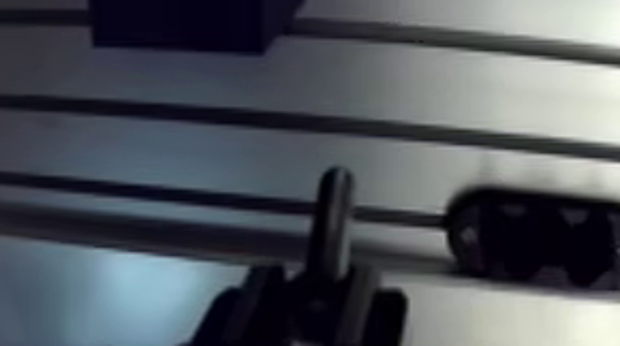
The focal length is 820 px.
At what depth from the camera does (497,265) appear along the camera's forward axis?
15.96 inches

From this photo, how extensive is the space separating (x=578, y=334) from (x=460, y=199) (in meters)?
0.103

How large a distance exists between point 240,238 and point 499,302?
14.5cm

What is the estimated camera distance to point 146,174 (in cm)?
44.1

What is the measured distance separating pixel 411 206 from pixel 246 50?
142mm

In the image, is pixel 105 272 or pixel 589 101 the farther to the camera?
pixel 105 272

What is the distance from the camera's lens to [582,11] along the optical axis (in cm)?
34.7

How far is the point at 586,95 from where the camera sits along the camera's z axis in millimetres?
366

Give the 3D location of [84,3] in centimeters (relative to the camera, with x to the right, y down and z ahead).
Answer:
(-11.6, -8.5, 39.8)

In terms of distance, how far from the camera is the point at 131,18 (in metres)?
0.319

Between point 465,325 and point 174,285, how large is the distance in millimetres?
164

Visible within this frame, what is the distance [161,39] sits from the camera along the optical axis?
1.051 ft

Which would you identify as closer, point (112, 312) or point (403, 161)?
point (403, 161)

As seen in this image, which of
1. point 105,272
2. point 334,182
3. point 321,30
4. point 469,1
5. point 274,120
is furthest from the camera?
point 105,272

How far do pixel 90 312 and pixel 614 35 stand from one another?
33.6 cm

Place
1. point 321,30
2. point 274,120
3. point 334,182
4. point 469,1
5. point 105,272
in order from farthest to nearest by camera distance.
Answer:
point 105,272 > point 274,120 > point 321,30 > point 469,1 > point 334,182

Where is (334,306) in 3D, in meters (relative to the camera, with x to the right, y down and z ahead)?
(0.005, 0.026, 0.161)

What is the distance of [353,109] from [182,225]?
123 millimetres

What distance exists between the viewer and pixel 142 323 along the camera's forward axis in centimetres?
47.9

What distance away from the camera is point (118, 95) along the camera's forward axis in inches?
16.55

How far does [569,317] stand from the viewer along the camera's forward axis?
41.9cm

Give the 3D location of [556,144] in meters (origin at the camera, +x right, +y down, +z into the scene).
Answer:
(0.120, -0.015, 0.387)
